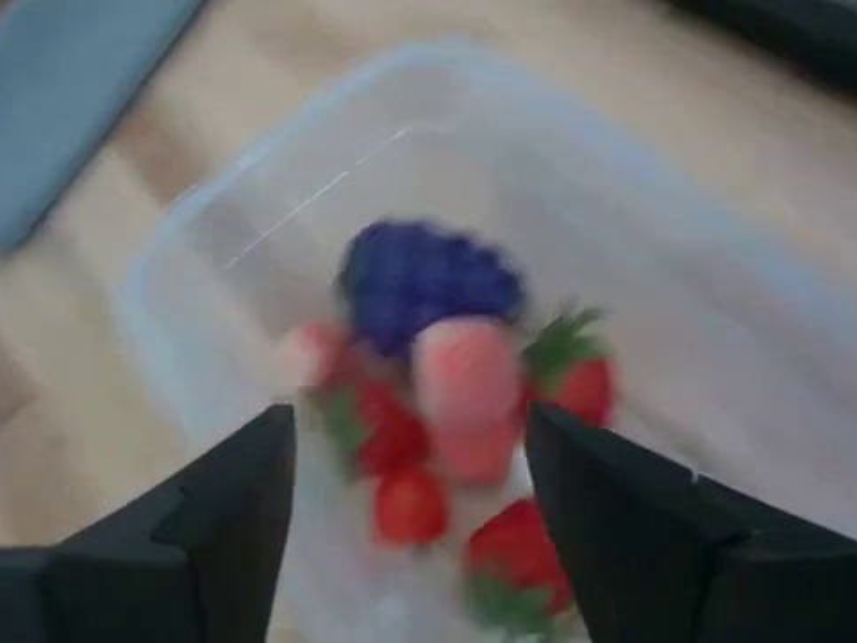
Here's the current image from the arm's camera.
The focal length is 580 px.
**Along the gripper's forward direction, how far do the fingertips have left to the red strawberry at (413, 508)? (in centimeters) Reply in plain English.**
Looking down the gripper's axis, the fingertips are behind the red strawberry at (413, 508) by 5.0 cm.

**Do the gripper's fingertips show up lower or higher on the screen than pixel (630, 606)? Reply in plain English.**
In the camera image, the gripper's fingertips appear higher than pixel (630, 606).

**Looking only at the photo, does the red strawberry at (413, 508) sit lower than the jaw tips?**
Yes.

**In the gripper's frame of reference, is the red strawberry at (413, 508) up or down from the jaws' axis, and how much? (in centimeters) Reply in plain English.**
In the end effector frame, the vertical misalignment between the approach axis and the red strawberry at (413, 508) is 5.9 cm down.

